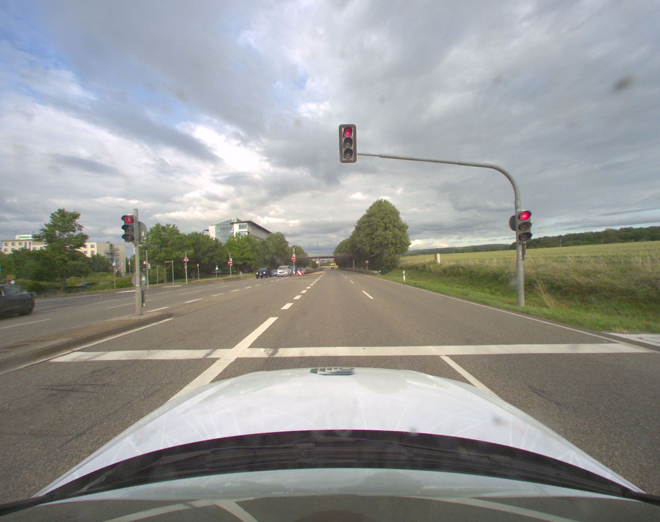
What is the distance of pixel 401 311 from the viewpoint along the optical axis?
9016 millimetres

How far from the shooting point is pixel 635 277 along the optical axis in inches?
377

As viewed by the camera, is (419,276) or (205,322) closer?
(205,322)

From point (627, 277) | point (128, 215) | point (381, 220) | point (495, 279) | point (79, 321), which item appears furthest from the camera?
point (381, 220)

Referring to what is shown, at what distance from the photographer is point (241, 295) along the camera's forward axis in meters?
15.0

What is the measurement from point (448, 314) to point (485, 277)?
12.3 m

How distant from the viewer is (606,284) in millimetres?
10086

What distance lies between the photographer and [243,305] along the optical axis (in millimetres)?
10939

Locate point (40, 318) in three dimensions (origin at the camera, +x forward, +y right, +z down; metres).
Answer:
(10.67, -11.44, 2.24)

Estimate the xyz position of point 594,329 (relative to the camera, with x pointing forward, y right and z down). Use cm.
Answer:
(629, 611, 155)

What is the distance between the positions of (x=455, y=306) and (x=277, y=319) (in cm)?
627

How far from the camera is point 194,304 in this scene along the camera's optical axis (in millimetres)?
12018

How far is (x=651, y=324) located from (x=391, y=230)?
42.5 metres

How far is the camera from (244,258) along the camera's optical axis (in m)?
78.8

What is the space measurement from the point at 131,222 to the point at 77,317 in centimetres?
539

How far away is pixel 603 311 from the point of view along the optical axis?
921 cm

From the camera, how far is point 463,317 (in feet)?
25.4

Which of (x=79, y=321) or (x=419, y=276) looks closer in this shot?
(x=79, y=321)

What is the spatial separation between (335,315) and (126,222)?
6840mm

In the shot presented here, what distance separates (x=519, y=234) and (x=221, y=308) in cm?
1156

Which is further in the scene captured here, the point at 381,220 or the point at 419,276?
the point at 381,220

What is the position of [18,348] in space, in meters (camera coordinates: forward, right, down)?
(4.99, -5.77, 1.60)

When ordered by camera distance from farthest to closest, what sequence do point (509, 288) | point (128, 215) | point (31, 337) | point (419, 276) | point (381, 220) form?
point (381, 220) > point (419, 276) > point (509, 288) > point (128, 215) > point (31, 337)
